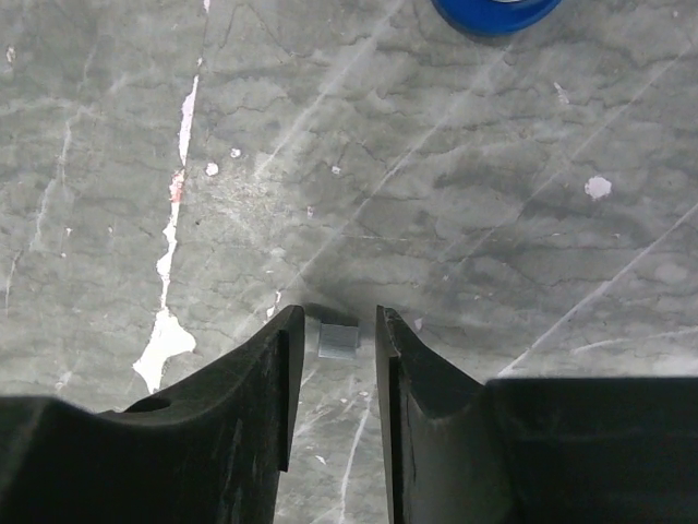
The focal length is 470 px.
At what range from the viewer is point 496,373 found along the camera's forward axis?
0.167 m

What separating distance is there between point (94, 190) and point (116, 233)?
14 millimetres

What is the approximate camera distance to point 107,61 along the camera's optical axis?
0.126m

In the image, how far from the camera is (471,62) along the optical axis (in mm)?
122

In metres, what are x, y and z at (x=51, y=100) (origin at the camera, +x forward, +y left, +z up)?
(0.131, 0.083, 0.045)

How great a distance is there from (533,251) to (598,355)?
48 mm

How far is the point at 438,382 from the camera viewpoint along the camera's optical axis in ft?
0.274

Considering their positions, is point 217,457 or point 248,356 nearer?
point 217,457

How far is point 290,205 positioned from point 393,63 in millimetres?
49

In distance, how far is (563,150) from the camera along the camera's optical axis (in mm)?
131

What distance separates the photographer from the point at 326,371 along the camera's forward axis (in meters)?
0.169

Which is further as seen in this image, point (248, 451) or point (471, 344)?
point (471, 344)

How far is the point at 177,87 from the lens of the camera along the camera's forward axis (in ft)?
0.421

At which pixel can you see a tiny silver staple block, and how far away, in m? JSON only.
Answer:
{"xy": [337, 340], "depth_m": 0.160}

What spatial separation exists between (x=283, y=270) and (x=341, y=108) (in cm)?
5.4

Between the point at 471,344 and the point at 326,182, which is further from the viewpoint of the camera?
the point at 471,344

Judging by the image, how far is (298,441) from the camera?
18.6cm

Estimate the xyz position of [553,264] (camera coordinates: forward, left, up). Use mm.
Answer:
(147, -64, -1)
